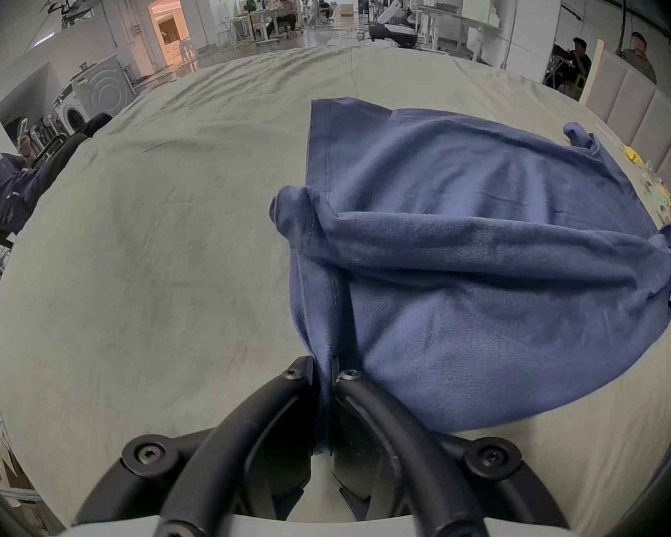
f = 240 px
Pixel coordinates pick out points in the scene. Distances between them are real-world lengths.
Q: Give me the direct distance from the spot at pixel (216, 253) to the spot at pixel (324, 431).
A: 13.2 cm
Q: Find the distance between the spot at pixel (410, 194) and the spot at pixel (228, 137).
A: 21.6 cm
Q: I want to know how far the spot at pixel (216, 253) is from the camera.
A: 15.3 cm
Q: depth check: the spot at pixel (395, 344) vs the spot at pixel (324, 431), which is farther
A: the spot at pixel (395, 344)
